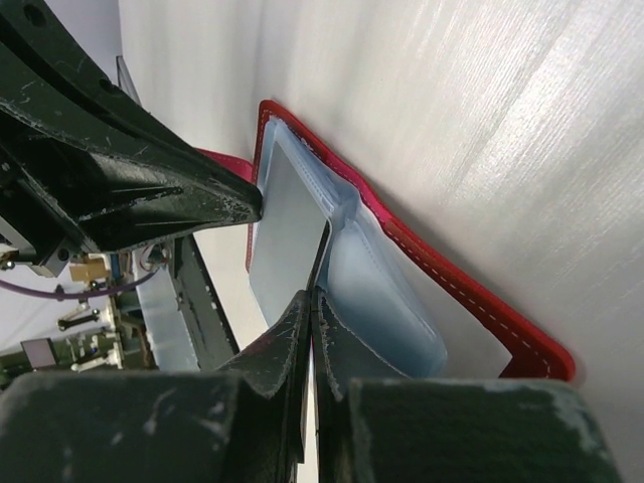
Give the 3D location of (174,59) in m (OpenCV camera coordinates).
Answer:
(-0.122, -0.153, 0.324)

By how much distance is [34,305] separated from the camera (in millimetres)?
2919

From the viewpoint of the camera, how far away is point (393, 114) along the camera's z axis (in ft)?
0.381

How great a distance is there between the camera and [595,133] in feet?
0.236

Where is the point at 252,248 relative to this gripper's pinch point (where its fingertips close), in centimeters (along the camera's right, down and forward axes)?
(-3.5, -1.8, 6.8)

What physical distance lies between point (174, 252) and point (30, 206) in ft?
0.840

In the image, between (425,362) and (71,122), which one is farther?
(71,122)

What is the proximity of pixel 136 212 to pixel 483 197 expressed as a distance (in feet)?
0.517

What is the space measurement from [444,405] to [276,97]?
171 mm

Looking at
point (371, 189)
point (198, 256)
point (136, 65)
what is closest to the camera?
point (371, 189)

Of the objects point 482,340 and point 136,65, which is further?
point 136,65

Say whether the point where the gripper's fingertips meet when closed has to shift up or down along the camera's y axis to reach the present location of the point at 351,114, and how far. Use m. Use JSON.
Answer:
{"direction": "up", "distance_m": 0.065}

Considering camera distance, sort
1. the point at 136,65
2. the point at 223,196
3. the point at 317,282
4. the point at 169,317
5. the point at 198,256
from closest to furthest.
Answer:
1. the point at 317,282
2. the point at 223,196
3. the point at 198,256
4. the point at 136,65
5. the point at 169,317

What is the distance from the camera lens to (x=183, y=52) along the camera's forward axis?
0.297 m

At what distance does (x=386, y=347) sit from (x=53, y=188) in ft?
0.488

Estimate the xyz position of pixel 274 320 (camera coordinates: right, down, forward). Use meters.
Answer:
(-0.024, 0.038, 0.198)

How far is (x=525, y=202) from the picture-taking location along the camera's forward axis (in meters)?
0.086

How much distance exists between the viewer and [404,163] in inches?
4.58

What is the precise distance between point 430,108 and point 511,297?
53mm

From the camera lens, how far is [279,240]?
0.179 meters

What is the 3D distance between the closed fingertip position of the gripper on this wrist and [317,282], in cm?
0.6

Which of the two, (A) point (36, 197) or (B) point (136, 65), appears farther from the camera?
(B) point (136, 65)

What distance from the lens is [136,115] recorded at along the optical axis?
167mm

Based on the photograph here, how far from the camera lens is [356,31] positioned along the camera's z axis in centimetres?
12.4

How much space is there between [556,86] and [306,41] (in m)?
0.102

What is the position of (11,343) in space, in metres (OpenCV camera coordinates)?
(-2.409, 0.767, 3.024)

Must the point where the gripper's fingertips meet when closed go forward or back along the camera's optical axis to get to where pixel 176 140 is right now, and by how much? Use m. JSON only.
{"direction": "forward", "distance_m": 0.023}
